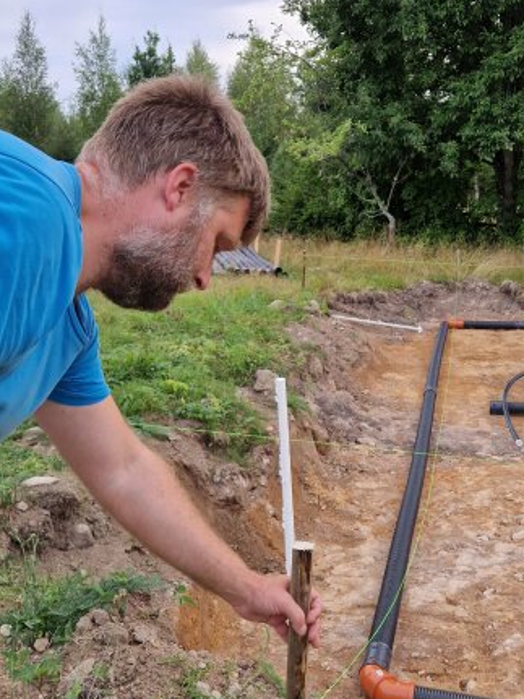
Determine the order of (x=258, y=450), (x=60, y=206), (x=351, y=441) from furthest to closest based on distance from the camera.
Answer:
(x=351, y=441) → (x=258, y=450) → (x=60, y=206)

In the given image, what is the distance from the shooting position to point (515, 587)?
3733mm

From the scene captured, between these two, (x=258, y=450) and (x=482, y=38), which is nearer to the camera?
(x=258, y=450)

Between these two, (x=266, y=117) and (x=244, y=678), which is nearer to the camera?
(x=244, y=678)

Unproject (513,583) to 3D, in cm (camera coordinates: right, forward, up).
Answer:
(141, 378, -131)

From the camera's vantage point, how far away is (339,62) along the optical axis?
16.6 m

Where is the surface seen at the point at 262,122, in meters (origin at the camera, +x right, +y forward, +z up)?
(0.03, 21.13, 6.84)

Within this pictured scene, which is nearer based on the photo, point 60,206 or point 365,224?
point 60,206

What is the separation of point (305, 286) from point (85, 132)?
77.7ft

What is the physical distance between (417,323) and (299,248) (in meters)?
6.23

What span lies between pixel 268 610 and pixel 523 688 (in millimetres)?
1862

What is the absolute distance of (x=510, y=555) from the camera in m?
4.08

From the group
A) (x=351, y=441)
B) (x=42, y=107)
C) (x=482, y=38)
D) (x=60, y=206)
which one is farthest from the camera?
(x=42, y=107)

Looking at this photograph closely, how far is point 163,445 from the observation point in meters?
4.25

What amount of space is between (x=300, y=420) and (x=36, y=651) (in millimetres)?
3149

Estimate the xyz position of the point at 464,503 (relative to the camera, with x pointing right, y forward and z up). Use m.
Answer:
(1.44, 4.82, -1.09)

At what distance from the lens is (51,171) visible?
1.29 meters

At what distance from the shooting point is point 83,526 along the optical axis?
348 centimetres

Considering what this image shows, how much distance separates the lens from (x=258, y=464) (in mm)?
4675

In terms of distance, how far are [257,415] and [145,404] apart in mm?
839

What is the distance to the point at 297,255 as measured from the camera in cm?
1546

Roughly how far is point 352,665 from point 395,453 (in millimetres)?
2733

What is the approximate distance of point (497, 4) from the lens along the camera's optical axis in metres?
14.8
